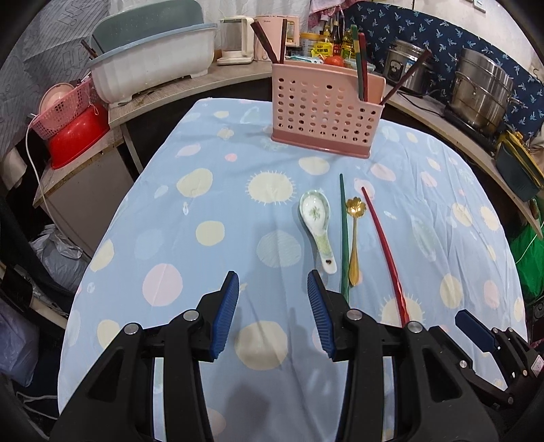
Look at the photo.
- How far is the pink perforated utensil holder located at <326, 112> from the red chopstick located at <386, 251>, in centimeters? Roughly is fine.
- It comes to 23 centimeters.
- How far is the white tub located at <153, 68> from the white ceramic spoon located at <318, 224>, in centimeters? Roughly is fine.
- It comes to 60 centimeters.
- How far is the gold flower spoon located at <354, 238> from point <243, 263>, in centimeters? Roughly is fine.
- It comes to 13 centimeters.
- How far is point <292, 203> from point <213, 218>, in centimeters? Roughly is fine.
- It comes to 10 centimeters.
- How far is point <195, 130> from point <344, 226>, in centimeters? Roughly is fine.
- It comes to 34 centimeters.
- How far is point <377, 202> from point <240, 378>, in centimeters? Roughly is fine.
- It comes to 27 centimeters.
